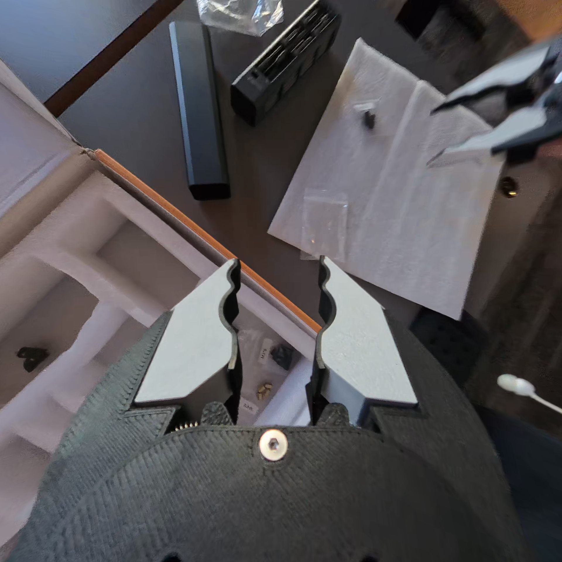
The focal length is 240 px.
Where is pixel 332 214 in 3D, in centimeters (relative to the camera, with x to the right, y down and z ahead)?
(6.8, -8.9, 31.3)

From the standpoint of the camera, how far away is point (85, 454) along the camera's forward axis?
5.2 cm

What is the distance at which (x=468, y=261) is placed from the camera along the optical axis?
0.341m

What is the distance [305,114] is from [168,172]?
0.642 ft

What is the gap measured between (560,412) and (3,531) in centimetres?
210.3

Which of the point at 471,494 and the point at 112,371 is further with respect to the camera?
the point at 112,371

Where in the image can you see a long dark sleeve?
[199,112]

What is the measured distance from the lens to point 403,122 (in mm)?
340

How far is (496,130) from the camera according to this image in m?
0.252

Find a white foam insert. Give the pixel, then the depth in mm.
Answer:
(76, 243), 204 mm

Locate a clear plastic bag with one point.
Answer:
(240, 12)

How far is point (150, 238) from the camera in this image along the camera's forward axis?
260mm

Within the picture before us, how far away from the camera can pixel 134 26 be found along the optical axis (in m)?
0.285

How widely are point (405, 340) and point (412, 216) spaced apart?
31.4 centimetres

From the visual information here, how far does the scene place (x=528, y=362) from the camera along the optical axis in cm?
125.0

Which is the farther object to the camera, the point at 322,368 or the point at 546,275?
the point at 546,275

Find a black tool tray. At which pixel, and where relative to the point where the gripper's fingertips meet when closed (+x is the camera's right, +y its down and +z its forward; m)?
(286, 61), offset (0.007, -0.243, 0.123)

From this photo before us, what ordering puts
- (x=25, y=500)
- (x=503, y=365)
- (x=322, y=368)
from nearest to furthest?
(x=322, y=368)
(x=25, y=500)
(x=503, y=365)

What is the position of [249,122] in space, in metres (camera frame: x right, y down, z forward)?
(-0.040, -0.202, 0.302)

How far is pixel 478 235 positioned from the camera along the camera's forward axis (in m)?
0.350

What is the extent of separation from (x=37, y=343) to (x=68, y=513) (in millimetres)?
274

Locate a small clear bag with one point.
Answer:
(325, 225)
